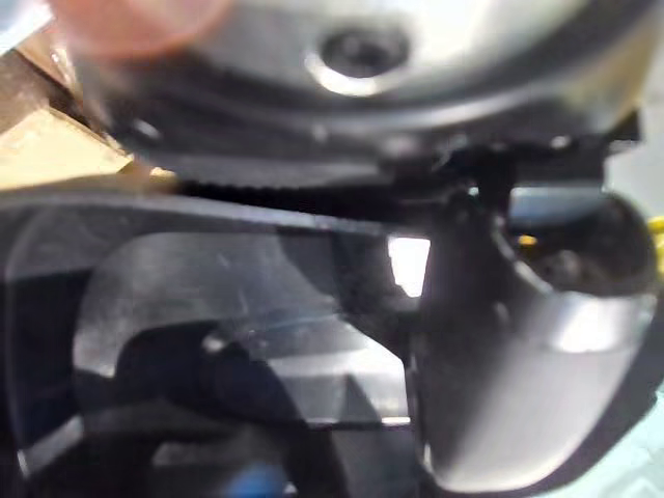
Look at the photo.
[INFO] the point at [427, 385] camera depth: 7 cm.
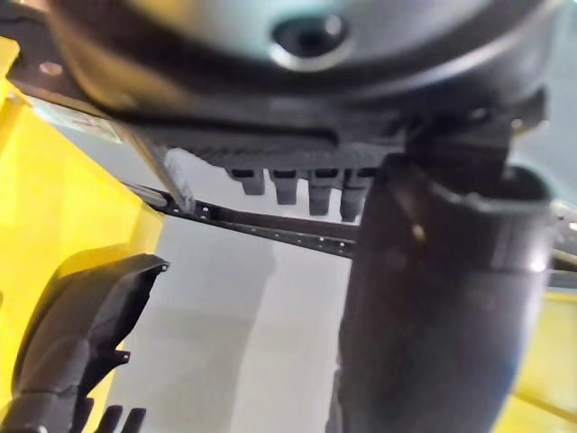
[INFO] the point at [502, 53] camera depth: 5 cm.
